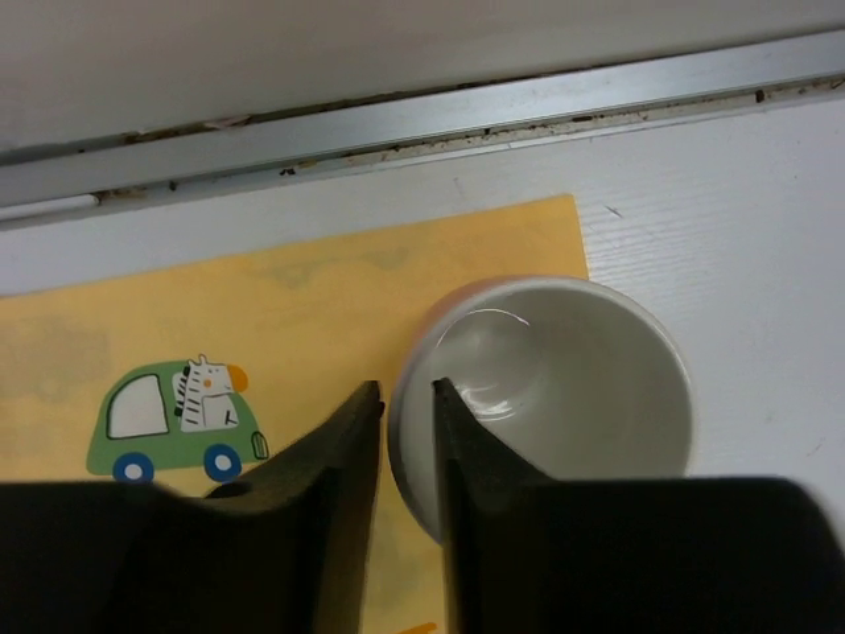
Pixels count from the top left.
<question>Tell me if the tool tip is pointed at the pink cup at column 567, row 383 with no more than 44 mm of miss.</question>
<answer>nope</answer>
<question>Distance the end effector must still advance to draw level with the pink cup at column 567, row 383? Report lengths in mm.</question>
<answer>29</answer>
